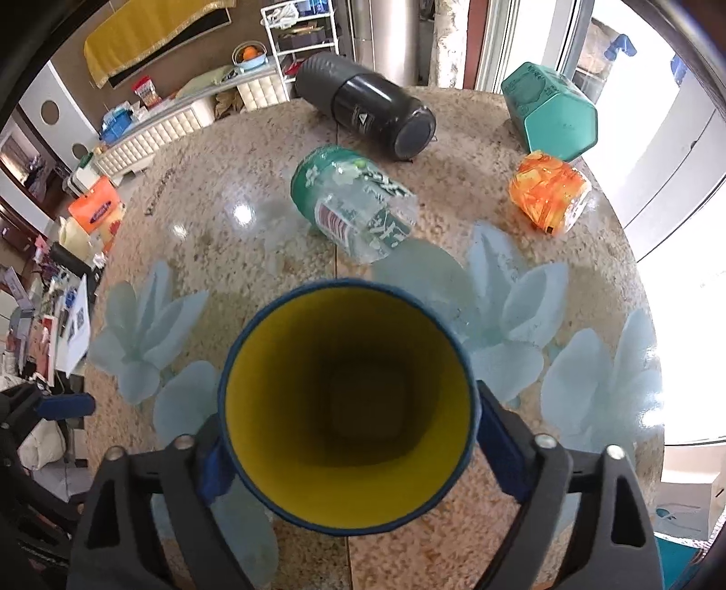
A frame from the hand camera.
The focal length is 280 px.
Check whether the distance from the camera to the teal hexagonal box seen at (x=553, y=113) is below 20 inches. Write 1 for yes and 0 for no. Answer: 1
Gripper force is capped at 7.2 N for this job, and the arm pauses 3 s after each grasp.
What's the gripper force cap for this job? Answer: 7.2 N
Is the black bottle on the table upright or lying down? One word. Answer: lying
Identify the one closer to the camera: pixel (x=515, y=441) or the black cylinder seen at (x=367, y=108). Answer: pixel (x=515, y=441)
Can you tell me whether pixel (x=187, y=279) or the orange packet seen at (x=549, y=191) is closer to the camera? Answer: The orange packet seen at (x=549, y=191) is nearer the lens.
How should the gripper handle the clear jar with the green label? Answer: grip gently around its sides so it doesn't roll
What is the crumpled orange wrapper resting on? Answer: the speckled stone-look tabletop
